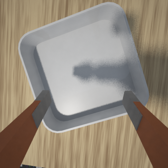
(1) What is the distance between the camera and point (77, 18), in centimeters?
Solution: 17.8 centimeters
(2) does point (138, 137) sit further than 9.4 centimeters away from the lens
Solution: yes
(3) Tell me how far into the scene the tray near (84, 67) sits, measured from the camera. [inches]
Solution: 8.5 inches
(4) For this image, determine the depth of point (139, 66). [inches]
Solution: 6.5 inches
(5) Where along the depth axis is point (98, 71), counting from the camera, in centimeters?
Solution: 21.4 centimeters
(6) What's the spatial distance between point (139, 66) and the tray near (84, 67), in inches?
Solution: 4.3 inches
